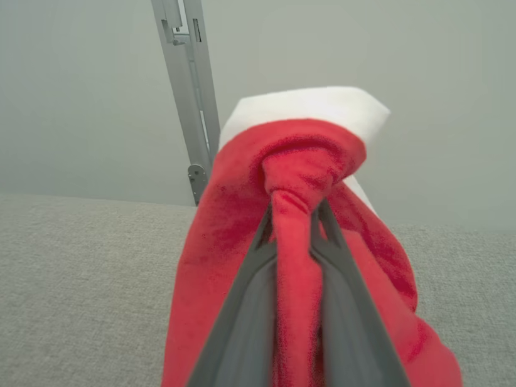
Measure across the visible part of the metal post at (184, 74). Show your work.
Actual span ≈ 7.8 cm
Edges: (169, 78), (211, 69)
Span in pixels = √((211 − 169)² + (78 − 69)²) = 43 px
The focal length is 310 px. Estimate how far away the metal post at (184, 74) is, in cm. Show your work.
Distance from the camera = focal length × actual span ÷ span in pixels = 310 × 7.8 ÷ 43 = 56.2 cm
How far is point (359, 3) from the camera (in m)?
0.46
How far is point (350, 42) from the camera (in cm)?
49.0
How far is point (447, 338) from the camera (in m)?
0.20
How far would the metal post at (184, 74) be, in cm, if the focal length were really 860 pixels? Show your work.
Distance from the camera = focal length × actual span ÷ span in pixels = 860 × 7.8 ÷ 43 = 156.0 cm
